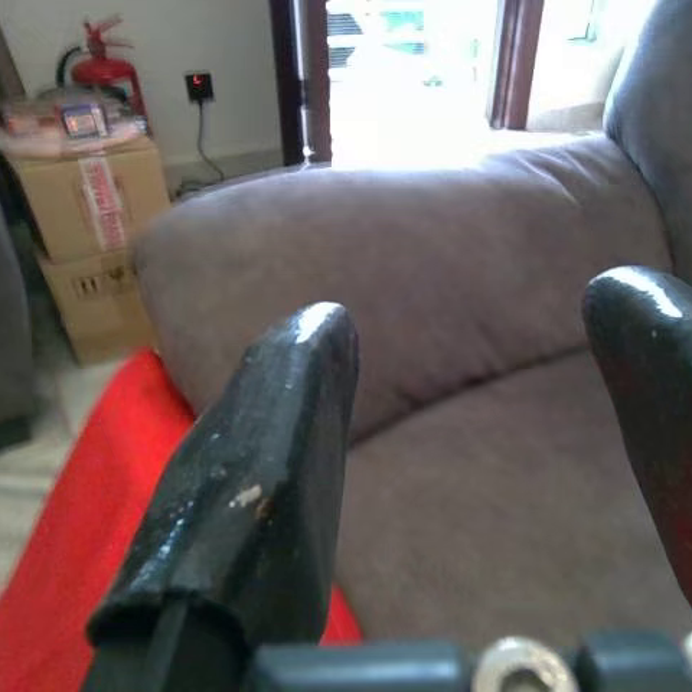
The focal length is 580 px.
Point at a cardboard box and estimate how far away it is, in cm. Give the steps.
Location: (92, 202)
Endpoints: (84, 157), (104, 251)
Span in the image = sqrt((104 - 84)**2 + (251 - 157)**2) = 96 px
True span ~ 17.3 cm
Distance from the camera = focal length * true span / span in the image = 580 * 17.3 / 96 = 104.5 cm
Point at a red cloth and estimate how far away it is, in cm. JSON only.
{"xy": [30, 648], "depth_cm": 40.8}
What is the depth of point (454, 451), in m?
0.46
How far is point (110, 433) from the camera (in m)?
0.46
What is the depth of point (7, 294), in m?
0.86
